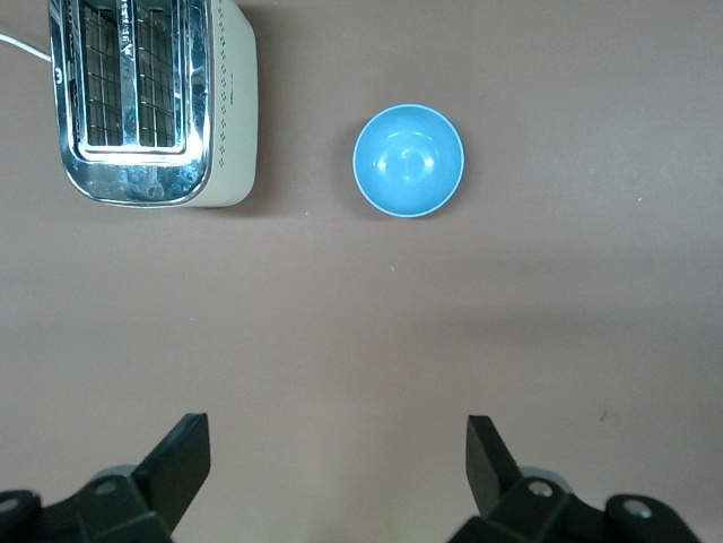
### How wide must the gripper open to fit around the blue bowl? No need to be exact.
Approx. 14 cm.

